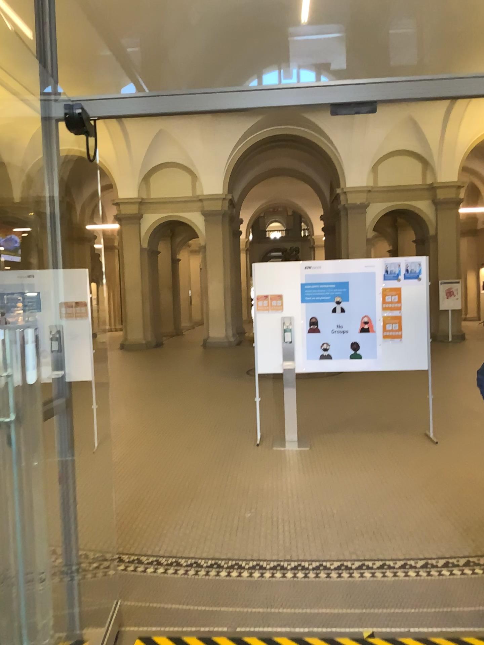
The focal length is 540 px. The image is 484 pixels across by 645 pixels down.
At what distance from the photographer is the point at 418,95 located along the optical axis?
2355 mm

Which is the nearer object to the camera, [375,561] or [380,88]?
[380,88]

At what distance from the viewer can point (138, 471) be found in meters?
4.79

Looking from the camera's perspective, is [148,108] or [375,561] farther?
[375,561]

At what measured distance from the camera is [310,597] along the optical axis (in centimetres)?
273

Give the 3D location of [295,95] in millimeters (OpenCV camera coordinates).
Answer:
(238, -968, 2363)

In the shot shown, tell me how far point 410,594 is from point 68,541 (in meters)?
1.75

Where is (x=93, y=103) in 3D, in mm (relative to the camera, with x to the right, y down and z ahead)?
(-668, -961, 2430)

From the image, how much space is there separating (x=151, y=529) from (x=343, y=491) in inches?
59.6

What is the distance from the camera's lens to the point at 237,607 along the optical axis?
268 centimetres

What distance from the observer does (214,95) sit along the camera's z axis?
2.36 metres

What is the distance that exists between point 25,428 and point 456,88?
7.14 feet

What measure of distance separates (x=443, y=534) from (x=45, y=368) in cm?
290

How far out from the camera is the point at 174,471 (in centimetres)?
479

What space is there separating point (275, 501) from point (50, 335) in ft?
9.78

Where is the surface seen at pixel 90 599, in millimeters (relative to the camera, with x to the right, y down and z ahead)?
(-774, 1465, 2766)

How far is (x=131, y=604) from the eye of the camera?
2732 millimetres

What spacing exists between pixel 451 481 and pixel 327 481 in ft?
3.19

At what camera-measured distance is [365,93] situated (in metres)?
2.36

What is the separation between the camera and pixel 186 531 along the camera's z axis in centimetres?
356
